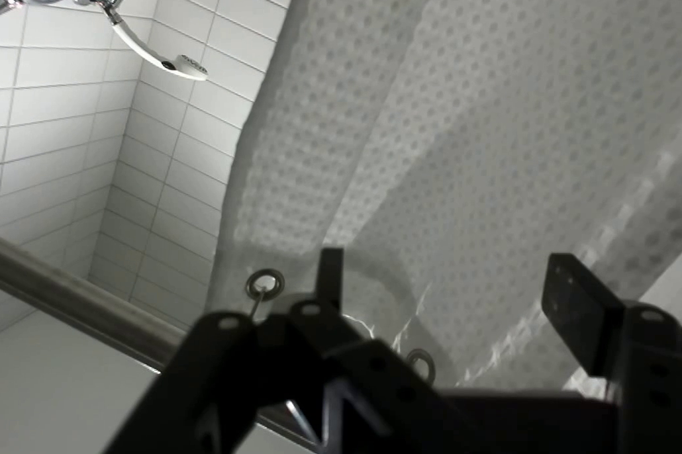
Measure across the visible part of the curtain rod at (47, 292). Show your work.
True size: about 2.5 cm
Opposite edges: (39, 309), (60, 269)
Size in pixels = sqrt((60 - 39)^2 + (309 - 269)^2) = 45 px
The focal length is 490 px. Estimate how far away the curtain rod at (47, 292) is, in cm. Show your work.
Distance = focal length * true size / size in pixels = 490 * 2.5 / 45 = 27.2 cm
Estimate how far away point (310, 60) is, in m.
0.194
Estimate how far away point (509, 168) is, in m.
0.220
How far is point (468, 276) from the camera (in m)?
0.231
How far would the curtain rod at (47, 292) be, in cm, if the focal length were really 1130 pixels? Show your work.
Distance = focal length * true size / size in pixels = 1130 * 2.5 / 45 = 62.8 cm
